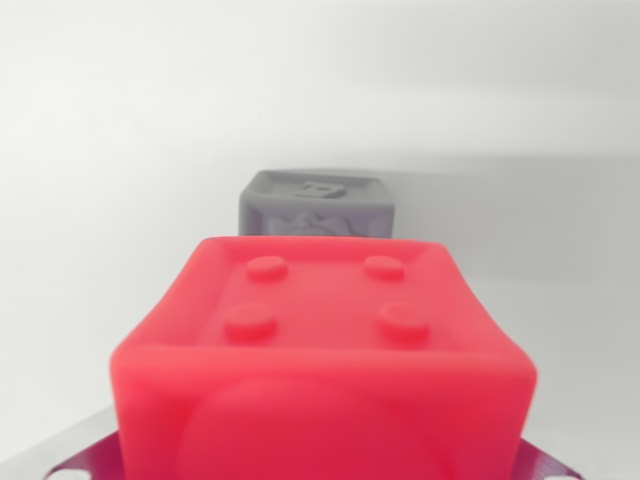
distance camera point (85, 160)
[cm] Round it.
22
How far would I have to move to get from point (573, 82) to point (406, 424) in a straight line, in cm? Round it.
19
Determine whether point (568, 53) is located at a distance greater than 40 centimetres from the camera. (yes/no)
no
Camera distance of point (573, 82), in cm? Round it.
21
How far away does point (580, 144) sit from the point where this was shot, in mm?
220
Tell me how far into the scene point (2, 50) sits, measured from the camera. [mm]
208
